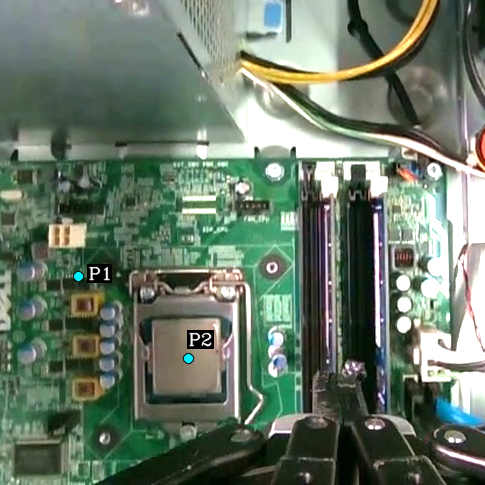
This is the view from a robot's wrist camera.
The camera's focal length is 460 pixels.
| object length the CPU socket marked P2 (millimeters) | 65 |
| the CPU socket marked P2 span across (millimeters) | 45 |
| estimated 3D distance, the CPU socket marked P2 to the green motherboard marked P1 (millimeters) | 62 |
